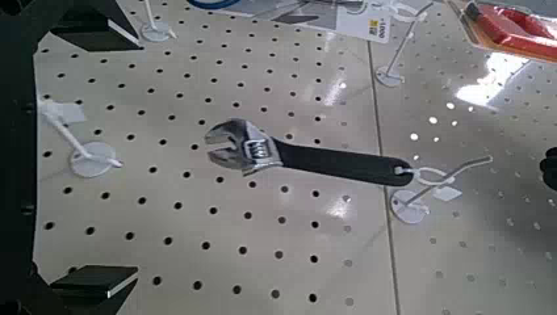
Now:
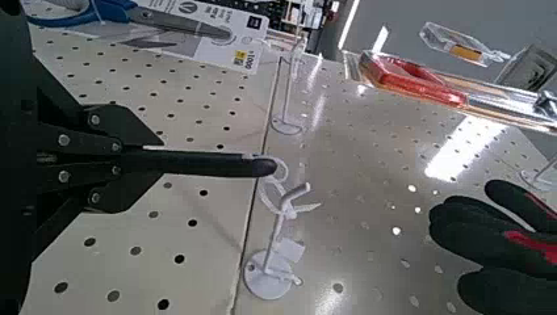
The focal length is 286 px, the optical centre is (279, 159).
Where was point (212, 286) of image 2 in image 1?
[372, 216]
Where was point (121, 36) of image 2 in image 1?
[271, 12]
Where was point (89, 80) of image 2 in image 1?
[216, 45]
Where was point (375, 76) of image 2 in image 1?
[489, 36]
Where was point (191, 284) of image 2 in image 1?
[358, 215]
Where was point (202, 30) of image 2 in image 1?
[338, 1]
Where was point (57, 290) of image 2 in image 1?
[279, 222]
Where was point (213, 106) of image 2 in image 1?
[324, 63]
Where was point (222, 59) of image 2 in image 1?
[360, 30]
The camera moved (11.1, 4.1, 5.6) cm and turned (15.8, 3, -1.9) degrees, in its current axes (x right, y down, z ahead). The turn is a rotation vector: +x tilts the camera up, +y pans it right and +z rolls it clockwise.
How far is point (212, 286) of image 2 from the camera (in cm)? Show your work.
Same point in image 1: (372, 216)
Lens distortion: small
With the camera's turn undone = (372, 216) rotated by (-15.8, -3, 1.9) degrees = (361, 307)
Shift in x = 361 - 212 = 149 px
Pixels from centre = 361 - 279 = 82 px
Depth = (focal length * move right - pixels from centre * move ahead) / shift = (286 * 11.1 - 82 * 5.6) / 149 = (3174.6 - 459.2) / 149 = 2715.4 / 149 = 18.2 cm
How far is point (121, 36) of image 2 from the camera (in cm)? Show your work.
Same point in image 1: (271, 12)
Lens distortion: small
With the camera's turn undone = (271, 12) rotated by (-15.8, -3, 1.9) degrees = (261, 101)
Shift in x = 261 - 121 = 140 px
Pixels from centre = 261 - 279 = -18 px
Depth = (focal length * move right - pixels from centre * move ahead) / shift = (286 * 11.1 - (-18) * 5.6) / 140 = (3174.6 - (-100.8)) / 140 = 3275.4 / 140 = 23.4 cm
